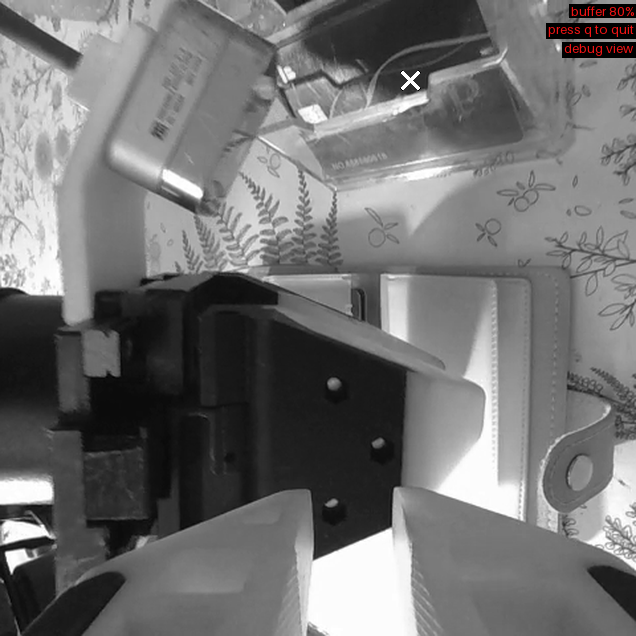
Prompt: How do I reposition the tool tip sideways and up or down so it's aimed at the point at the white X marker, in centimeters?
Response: right: 2.0 cm; up: 7.1 cm

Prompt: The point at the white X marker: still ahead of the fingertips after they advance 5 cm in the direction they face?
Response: yes

